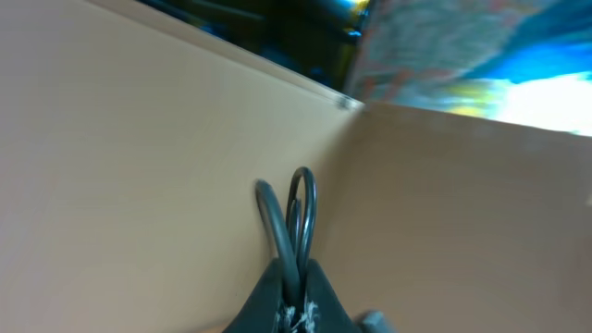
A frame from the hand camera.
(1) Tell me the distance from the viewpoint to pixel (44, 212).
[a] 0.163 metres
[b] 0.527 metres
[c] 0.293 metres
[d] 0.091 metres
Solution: [b]
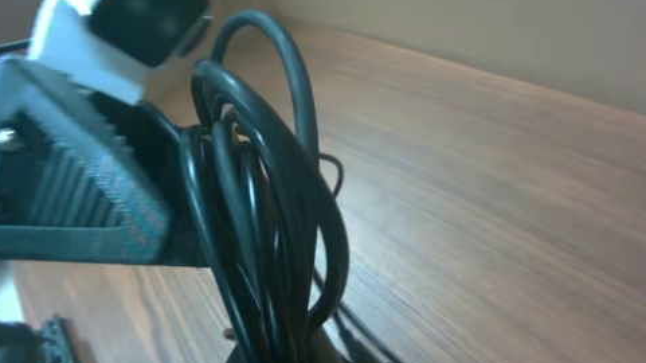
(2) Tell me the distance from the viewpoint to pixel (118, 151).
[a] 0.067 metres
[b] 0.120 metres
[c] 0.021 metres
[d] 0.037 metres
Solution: [b]
